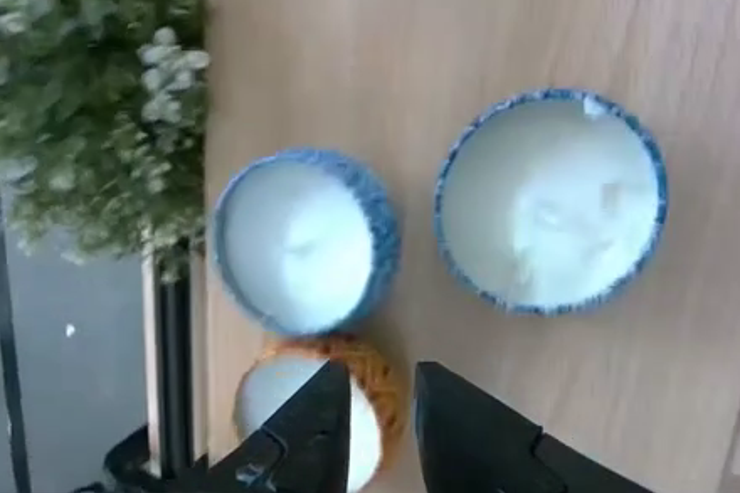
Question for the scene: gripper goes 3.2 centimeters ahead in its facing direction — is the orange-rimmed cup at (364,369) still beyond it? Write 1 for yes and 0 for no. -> 1
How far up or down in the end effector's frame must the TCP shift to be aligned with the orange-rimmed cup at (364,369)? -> down 2.6 centimeters
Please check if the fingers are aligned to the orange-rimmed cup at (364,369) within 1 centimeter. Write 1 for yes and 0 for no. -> 0
